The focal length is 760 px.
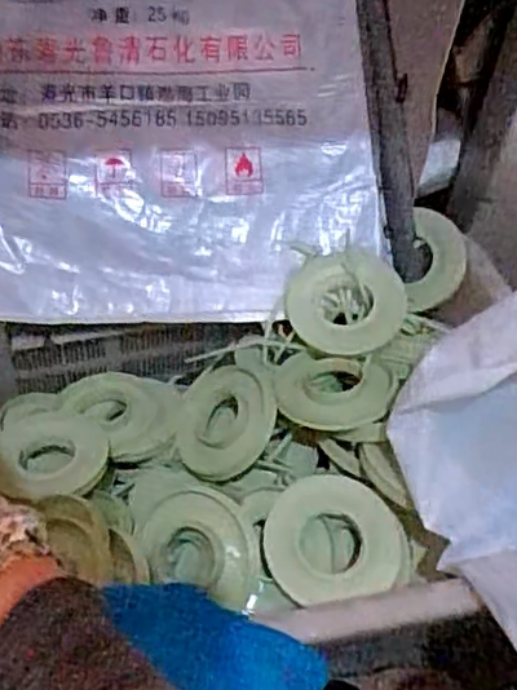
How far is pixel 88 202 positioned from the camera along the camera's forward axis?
0.892 metres

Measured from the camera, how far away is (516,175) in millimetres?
888

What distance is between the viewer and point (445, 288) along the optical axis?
0.918 metres

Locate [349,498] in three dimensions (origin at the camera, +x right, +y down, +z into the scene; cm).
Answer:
(8.9, 15.3, 80.4)

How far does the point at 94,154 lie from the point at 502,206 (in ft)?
1.591

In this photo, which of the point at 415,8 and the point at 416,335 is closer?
the point at 416,335

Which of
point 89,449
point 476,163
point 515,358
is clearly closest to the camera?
point 515,358

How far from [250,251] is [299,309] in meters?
0.091

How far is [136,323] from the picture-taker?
2.875 ft

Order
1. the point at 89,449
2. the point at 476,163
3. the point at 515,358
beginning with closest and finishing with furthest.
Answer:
1. the point at 515,358
2. the point at 89,449
3. the point at 476,163

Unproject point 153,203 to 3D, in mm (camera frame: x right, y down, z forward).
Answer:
(-128, -172, 904)

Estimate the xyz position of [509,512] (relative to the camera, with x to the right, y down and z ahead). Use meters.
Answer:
(0.226, 0.151, 0.749)

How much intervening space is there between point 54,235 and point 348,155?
14.45 inches

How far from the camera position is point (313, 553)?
838 mm

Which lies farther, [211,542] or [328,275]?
[328,275]

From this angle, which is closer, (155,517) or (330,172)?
(155,517)

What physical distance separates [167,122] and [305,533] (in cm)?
50.3

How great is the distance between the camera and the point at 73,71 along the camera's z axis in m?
0.896

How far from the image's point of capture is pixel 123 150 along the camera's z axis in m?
0.901

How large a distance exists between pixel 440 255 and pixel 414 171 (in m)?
0.104

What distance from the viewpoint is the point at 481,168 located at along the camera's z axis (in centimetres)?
93.4

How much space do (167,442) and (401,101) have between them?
49.4cm

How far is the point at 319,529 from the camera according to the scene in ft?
2.765
